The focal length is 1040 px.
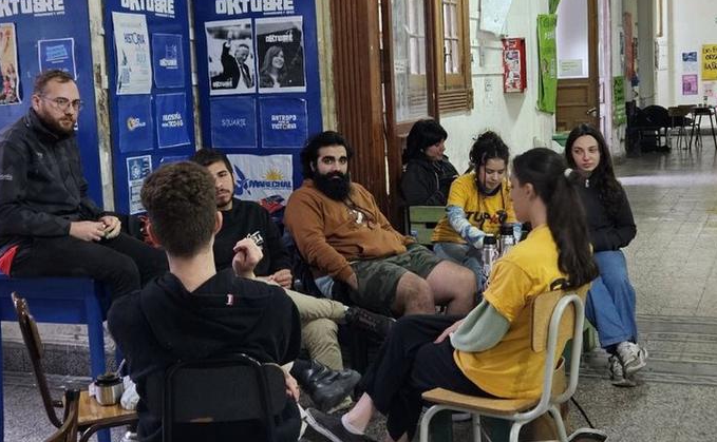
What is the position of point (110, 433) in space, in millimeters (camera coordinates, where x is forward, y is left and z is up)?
(4065, 967, -828)

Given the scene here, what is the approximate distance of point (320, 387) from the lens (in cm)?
418

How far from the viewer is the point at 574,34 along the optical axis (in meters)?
13.0

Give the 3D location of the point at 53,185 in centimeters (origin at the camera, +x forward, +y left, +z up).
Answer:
(426, 123, 14)

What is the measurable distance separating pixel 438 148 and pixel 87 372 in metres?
2.12

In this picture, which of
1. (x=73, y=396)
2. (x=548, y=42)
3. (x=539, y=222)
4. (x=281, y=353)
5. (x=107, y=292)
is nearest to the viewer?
(x=73, y=396)

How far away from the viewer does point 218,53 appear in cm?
535

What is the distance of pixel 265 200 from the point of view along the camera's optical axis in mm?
5252

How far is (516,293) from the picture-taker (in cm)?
306

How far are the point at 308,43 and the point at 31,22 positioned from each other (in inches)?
51.0

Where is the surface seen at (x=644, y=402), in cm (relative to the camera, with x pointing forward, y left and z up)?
(437, -122, -77)

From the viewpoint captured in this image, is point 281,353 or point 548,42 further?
point 548,42

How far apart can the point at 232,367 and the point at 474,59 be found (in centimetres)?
527

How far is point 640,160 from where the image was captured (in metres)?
15.8

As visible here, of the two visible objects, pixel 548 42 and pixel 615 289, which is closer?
pixel 615 289

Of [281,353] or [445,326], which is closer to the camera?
[281,353]

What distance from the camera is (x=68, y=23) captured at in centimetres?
480

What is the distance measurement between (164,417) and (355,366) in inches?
90.4

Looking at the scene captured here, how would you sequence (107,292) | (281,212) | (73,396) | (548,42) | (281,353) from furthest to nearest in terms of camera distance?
1. (548,42)
2. (281,212)
3. (107,292)
4. (281,353)
5. (73,396)

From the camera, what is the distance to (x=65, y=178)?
172 inches

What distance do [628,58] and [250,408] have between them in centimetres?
1571

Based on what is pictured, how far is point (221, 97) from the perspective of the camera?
212 inches

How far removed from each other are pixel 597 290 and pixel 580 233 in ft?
5.47
